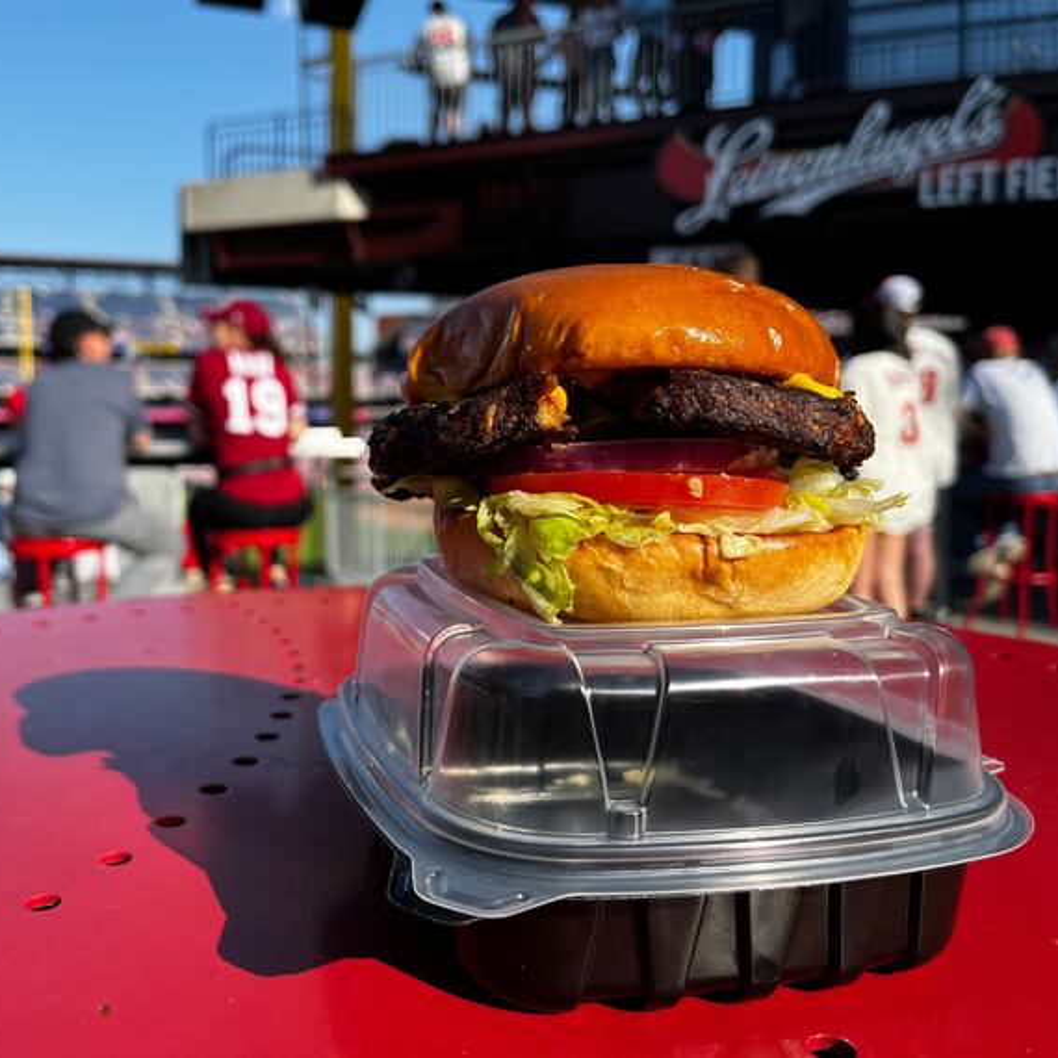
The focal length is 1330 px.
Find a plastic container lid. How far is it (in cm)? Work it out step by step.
Pixel: (656, 748)
Edges: (322, 726), (1029, 815)
Apparent size = sqrt((1029 - 322)^2 + (815 - 726)^2) = 713 px
Actual size: about 14.9 cm
Distance from the camera = focal length * actual size / apparent size = 1330 * 14.9 / 713 = 27.8 cm
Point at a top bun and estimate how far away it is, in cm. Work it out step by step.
Pixel: (619, 329)
Edges: (422, 336), (815, 322)
Apparent size = sqrt((815 - 422)^2 + (336 - 322)^2) = 393 px
Actual size: about 10.2 cm
Distance from the camera = focal length * actual size / apparent size = 1330 * 10.2 / 393 = 34.5 cm
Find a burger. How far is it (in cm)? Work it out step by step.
Pixel: (633, 448)
Edges: (381, 422), (901, 500)
Apparent size = sqrt((901 - 381)^2 + (500 - 422)^2) = 526 px
Actual size: about 13.8 cm
Distance from the camera = focal length * actual size / apparent size = 1330 * 13.8 / 526 = 34.9 cm
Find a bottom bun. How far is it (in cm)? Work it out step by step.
Pixel: (672, 574)
Edges: (446, 563), (851, 578)
Apparent size = sqrt((851 - 446)^2 + (578 - 563)^2) = 405 px
Actual size: about 10.3 cm
Distance from the camera = focal length * actual size / apparent size = 1330 * 10.3 / 405 = 33.8 cm
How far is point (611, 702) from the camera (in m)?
0.274
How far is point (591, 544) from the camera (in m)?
0.330
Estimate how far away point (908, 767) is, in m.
0.282
